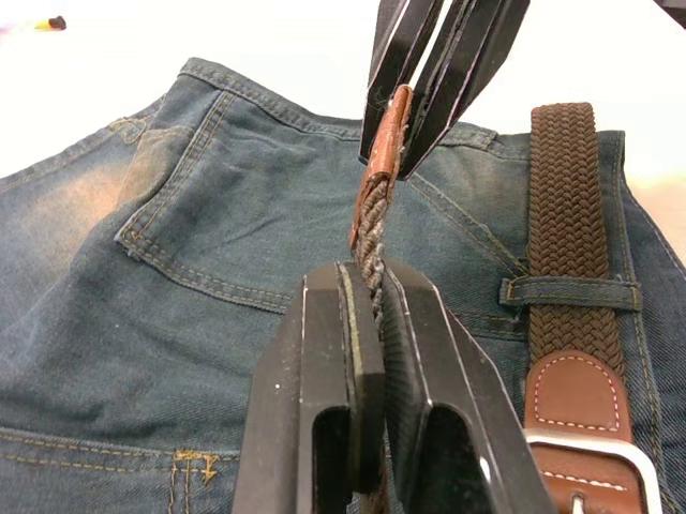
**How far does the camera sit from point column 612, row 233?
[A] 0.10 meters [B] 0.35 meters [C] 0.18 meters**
C

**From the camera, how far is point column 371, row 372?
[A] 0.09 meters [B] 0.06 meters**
B

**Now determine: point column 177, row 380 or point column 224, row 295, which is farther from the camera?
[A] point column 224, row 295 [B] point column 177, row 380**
A

